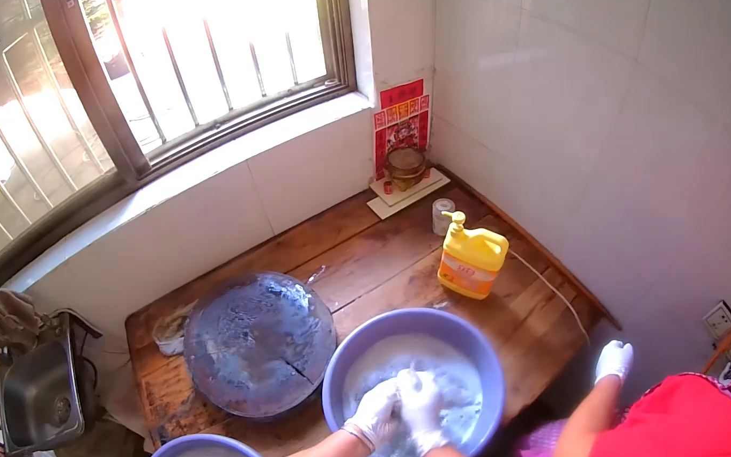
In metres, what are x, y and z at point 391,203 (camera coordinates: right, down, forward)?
(0.087, -0.082, 1.083)

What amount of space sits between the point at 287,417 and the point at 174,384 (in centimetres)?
33.6

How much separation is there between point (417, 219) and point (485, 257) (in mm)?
377

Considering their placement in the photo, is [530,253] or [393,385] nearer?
[393,385]

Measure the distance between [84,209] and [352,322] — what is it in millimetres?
816

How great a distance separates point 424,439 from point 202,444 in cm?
42.1

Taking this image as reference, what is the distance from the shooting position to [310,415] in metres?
0.642

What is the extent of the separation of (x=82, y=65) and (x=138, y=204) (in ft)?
1.302

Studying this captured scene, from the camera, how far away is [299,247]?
38.79 inches

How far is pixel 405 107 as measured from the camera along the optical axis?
1.003 metres

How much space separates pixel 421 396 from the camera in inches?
19.19

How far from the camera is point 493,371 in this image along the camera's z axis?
0.581m

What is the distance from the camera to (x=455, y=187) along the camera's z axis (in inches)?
44.17

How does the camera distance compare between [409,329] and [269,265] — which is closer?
[409,329]

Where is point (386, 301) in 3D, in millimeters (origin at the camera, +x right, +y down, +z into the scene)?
(56, 191, 851)

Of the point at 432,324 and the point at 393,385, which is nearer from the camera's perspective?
the point at 393,385

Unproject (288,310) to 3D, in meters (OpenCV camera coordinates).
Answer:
(-0.186, 0.200, 0.770)

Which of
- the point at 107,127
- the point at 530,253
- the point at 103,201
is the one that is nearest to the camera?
the point at 107,127

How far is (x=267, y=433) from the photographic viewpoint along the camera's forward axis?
615 millimetres

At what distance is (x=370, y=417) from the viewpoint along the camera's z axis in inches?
17.80

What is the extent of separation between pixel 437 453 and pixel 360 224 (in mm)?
735

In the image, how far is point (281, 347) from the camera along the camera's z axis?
2.333 feet

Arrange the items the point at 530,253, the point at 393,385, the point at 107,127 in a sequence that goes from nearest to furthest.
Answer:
the point at 393,385, the point at 107,127, the point at 530,253
